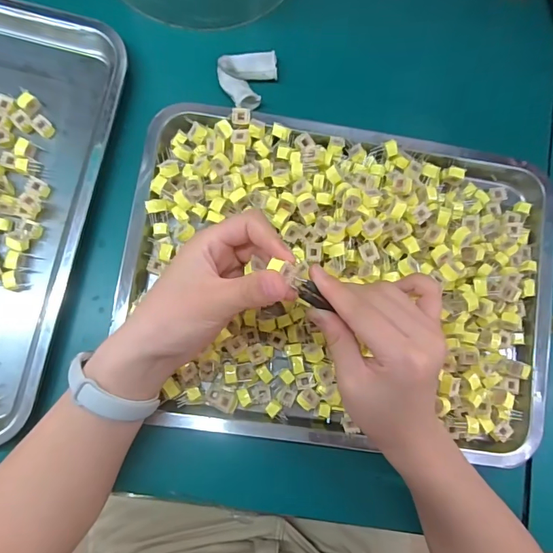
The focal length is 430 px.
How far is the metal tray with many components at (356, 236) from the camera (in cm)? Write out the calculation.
Edges: (118, 268), (552, 323)
Real span ~ 39.2 cm
Apparent span = sqrt((552 - 118)**2 + (323 - 268)**2) = 437 px
Distance from the camera = focal length * real span / apparent span = 430 * 39.2 / 437 = 38.6 cm
